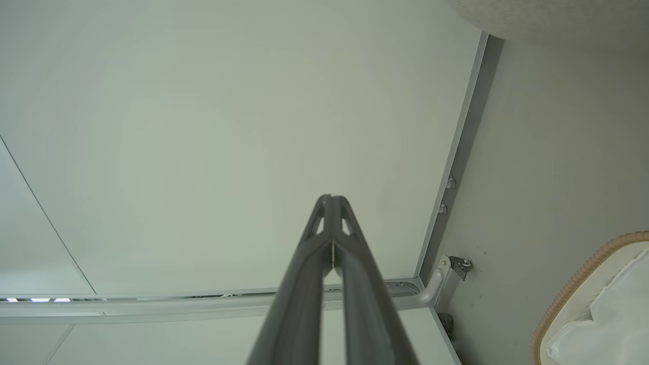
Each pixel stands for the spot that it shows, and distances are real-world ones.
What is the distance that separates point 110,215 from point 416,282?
102.3cm

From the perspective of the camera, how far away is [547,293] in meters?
0.49

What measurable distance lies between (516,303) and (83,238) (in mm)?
1182

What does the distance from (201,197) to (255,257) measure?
268 millimetres

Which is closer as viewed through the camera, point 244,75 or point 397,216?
point 244,75

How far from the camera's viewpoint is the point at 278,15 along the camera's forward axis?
512mm

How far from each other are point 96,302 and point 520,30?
1.18 meters

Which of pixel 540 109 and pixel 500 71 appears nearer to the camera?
pixel 540 109

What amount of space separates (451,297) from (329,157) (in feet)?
2.07

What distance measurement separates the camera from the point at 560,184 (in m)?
0.46

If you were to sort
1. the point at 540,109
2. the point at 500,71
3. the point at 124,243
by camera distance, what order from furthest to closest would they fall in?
the point at 124,243 → the point at 500,71 → the point at 540,109

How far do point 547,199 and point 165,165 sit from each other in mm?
884

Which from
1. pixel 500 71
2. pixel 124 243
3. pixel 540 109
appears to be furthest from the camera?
pixel 124 243

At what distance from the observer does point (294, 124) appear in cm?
62.6

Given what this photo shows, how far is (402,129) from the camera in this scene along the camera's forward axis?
0.65 meters

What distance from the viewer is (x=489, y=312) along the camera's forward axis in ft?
2.14

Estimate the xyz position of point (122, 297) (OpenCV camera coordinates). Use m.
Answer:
(-0.713, 0.411, 0.849)

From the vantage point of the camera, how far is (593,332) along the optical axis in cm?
26.8

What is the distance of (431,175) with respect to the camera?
725 mm

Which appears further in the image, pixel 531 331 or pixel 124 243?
pixel 124 243

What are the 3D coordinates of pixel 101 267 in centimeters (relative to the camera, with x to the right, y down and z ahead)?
(-72.2, 27.9, 77.3)

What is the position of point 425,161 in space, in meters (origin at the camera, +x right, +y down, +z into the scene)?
(0.286, -0.058, 0.702)

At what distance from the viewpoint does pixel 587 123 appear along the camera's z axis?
407 millimetres
